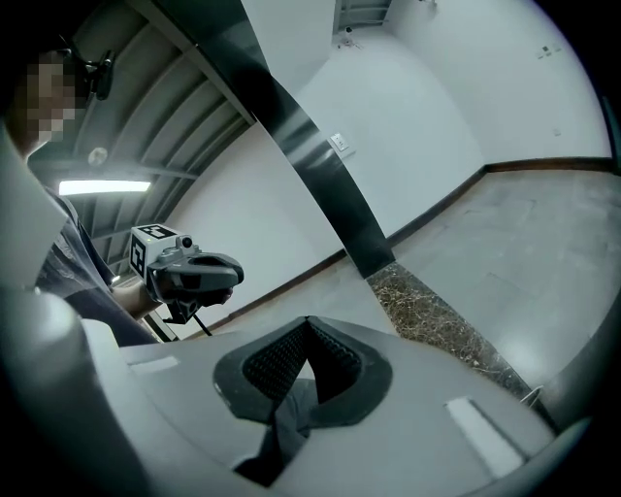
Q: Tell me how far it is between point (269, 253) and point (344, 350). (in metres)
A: approx. 2.470 metres
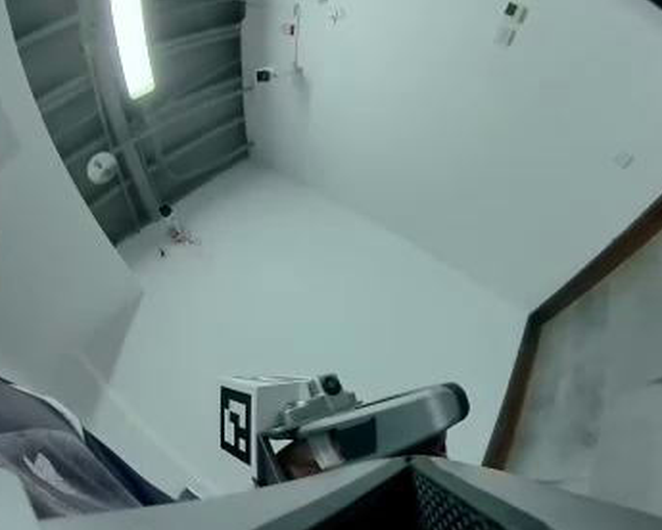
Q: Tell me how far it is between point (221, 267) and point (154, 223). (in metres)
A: approx. 0.893 metres
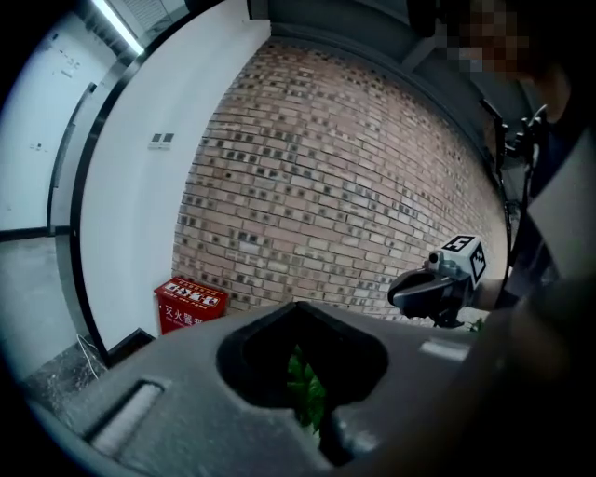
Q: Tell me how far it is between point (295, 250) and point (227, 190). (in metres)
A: approx. 0.504 metres
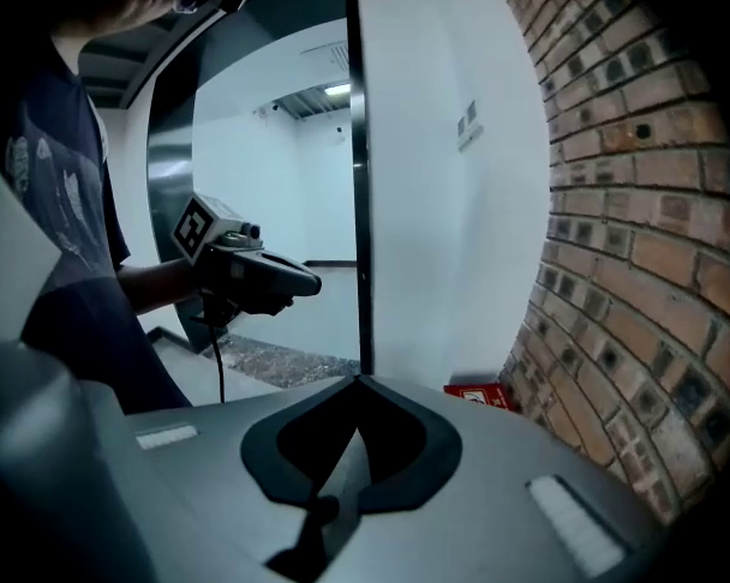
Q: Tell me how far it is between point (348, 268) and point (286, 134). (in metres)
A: approx. 3.091 metres
